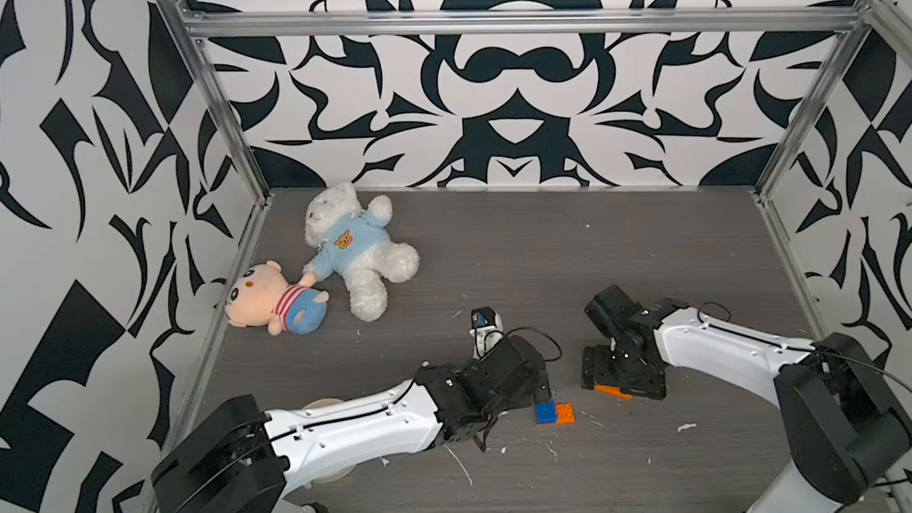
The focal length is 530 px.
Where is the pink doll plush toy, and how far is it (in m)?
(301, 308), 0.937 m
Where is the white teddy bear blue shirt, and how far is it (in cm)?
(365, 256), 101.6 cm
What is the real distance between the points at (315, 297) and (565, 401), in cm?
48.0
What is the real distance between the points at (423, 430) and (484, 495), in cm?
33.5
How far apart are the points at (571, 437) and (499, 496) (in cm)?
15.1
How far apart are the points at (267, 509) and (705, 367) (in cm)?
46.5
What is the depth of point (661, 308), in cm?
68.9
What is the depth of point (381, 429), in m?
0.517
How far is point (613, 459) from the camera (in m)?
0.853
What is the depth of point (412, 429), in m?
0.538
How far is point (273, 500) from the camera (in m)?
0.417
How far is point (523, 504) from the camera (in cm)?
81.8
